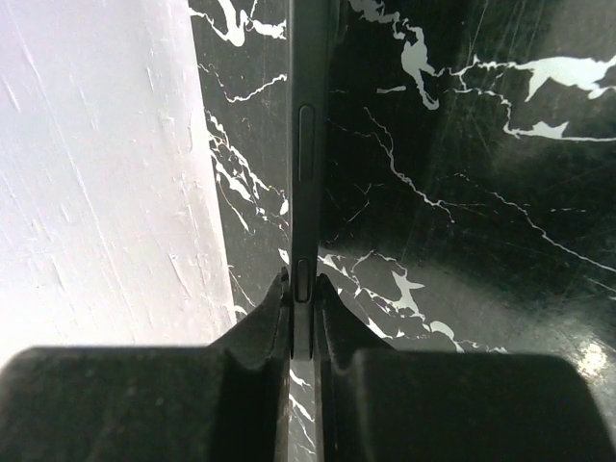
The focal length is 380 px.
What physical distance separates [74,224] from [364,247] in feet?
0.556

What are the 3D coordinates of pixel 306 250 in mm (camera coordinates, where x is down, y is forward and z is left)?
(5, 109, 1)

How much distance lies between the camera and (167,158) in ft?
0.767

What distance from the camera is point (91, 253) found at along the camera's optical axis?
230 mm

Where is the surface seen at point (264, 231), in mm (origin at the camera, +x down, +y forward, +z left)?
(-2, 223, 26)

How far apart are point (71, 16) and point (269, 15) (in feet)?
0.322

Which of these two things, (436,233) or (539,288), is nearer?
(539,288)

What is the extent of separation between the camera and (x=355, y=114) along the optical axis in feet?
0.438

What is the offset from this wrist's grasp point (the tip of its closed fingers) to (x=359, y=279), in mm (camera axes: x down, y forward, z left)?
(0, 19, -24)

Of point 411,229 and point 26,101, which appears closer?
point 411,229

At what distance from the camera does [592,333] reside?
98 millimetres

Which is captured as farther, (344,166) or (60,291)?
(60,291)

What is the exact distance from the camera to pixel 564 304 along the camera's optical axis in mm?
101

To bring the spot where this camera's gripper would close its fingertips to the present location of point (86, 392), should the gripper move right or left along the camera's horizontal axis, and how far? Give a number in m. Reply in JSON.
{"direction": "left", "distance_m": 0.017}

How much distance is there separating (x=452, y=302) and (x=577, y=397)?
0.103 metres

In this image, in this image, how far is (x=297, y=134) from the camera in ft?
0.299

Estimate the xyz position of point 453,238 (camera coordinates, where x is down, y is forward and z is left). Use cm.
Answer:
(0.1, 12.1, -4.7)

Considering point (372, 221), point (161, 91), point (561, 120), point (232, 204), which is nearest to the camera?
point (561, 120)

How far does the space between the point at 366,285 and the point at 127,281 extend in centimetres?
17.3

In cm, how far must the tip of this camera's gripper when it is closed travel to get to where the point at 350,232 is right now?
3.1

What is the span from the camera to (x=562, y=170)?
0.294 feet

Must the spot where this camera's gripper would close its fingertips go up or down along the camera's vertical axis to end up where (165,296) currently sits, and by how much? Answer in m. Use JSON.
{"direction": "down", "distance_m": 0.026}

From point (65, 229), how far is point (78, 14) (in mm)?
112

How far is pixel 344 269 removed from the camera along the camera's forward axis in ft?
0.573

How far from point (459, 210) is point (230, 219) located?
0.171 metres

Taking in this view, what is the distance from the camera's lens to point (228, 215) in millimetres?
255

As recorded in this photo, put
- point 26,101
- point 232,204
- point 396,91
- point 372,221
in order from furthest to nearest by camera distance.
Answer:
1. point 232,204
2. point 26,101
3. point 372,221
4. point 396,91
